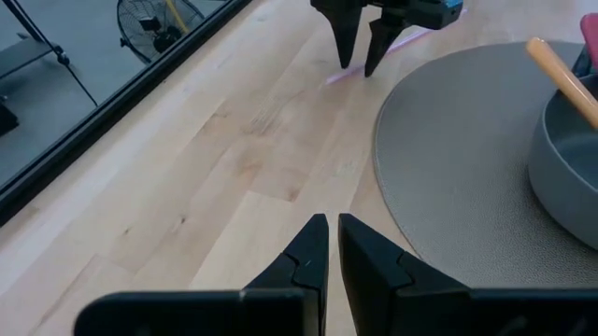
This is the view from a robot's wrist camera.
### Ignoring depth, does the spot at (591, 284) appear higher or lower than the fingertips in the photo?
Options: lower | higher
lower

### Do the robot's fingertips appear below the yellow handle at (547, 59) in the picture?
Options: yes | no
yes

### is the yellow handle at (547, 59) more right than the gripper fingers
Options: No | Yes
Yes

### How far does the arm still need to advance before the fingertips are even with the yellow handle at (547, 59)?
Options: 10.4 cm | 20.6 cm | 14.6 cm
14.6 cm

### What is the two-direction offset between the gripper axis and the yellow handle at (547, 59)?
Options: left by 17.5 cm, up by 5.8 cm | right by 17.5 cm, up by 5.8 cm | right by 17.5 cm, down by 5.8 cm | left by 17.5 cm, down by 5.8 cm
right by 17.5 cm, up by 5.8 cm

